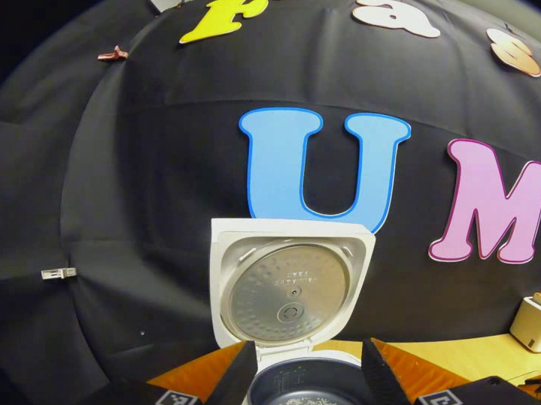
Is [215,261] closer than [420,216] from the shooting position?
Yes

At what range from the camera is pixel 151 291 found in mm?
576

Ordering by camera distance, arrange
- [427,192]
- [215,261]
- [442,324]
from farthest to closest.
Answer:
[442,324] > [427,192] > [215,261]

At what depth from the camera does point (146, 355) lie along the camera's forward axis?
523 mm

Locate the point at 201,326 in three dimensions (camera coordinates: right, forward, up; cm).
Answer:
(-22.5, 61.5, -40.9)

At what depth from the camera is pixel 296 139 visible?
1.478 feet

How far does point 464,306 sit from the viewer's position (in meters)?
0.425

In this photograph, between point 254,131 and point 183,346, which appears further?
point 183,346

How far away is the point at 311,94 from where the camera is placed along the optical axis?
0.437 meters

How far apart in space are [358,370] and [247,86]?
64.1cm

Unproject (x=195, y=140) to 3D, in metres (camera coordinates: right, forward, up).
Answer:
(-0.168, 0.500, 0.156)

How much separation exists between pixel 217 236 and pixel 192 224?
0.305 meters

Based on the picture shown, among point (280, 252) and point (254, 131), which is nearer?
point (280, 252)

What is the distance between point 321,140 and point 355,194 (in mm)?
135

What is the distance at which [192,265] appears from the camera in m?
0.559

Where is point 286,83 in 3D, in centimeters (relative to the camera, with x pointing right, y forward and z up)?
(2.2, 44.5, 28.2)

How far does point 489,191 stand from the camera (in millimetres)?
362

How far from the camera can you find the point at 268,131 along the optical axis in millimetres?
459

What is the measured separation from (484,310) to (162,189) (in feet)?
3.085

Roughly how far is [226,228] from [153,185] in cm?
38.0

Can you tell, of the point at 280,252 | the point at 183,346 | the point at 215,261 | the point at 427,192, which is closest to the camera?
the point at 215,261

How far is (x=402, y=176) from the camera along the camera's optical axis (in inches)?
16.46

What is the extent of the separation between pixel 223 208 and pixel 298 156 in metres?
0.196
